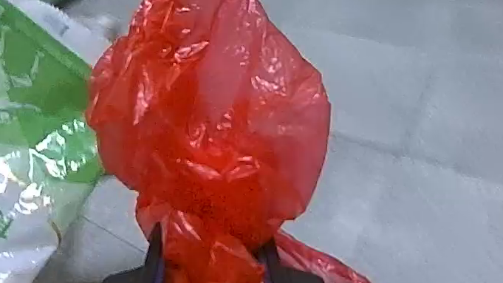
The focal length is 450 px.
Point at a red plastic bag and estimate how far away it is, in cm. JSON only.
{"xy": [208, 111], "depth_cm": 10.8}
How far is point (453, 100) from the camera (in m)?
1.074
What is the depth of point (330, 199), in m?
0.897
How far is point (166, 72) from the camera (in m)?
0.109
